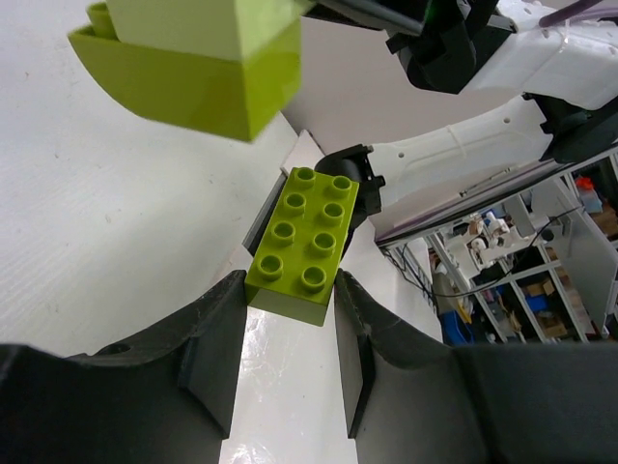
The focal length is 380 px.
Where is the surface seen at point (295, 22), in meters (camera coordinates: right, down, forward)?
(-0.004, -0.055, 0.096)

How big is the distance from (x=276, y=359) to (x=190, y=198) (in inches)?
7.51

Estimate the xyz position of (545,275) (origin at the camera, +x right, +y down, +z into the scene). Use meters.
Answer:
(1.990, 0.319, 3.181)

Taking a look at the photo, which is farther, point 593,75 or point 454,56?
point 593,75

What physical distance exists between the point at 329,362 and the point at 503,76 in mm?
363

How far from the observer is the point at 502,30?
0.254 meters

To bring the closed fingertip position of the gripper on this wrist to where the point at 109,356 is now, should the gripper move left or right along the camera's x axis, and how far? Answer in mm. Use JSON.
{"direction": "left", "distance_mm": 29}

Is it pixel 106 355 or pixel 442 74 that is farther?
pixel 442 74

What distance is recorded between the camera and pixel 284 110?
0.737 m

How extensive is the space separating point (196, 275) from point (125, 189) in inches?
3.87

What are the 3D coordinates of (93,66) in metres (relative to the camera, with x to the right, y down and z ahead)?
(-0.056, -0.044, 0.095)

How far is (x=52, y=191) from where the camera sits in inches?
10.76

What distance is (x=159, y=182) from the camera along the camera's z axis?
0.366 metres

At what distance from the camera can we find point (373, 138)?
2.429ft

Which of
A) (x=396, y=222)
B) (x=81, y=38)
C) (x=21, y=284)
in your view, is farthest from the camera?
(x=396, y=222)

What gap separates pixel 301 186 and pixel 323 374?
35.0cm

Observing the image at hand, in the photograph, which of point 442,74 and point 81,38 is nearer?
point 81,38

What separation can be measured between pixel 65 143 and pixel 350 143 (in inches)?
21.46

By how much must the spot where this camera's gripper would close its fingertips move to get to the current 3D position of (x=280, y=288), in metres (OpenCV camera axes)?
(-0.005, 0.002, -0.016)

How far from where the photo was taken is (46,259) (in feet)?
0.825

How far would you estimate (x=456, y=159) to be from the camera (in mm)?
418

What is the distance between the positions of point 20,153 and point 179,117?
0.245 metres

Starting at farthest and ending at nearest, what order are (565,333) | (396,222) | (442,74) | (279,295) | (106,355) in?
(565,333) > (396,222) > (442,74) > (279,295) > (106,355)

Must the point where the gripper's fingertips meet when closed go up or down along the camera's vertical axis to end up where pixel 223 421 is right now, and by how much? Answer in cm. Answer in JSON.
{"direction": "down", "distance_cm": 3.4}

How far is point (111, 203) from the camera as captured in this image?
31.1cm

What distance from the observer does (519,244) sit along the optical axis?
120.5 cm

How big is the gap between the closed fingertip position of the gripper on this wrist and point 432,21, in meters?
0.188
